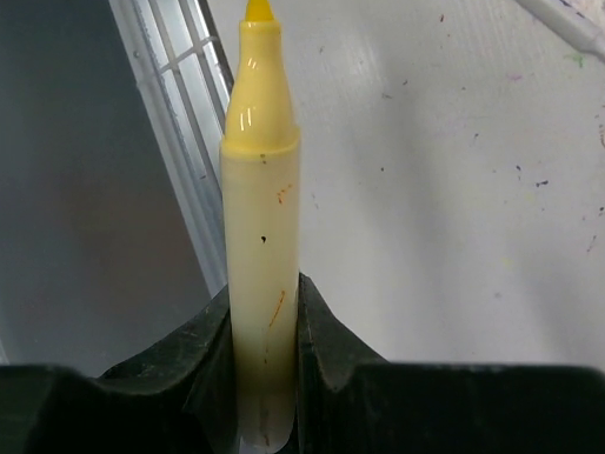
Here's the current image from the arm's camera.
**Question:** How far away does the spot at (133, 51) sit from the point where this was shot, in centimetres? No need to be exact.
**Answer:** 40

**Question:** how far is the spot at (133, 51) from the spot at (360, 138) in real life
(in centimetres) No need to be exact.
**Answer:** 22

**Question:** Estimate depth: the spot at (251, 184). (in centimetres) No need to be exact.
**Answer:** 8

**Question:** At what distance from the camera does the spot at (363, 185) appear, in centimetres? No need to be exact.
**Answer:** 33

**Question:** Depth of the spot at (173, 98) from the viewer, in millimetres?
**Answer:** 389

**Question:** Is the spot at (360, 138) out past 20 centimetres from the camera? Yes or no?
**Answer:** yes

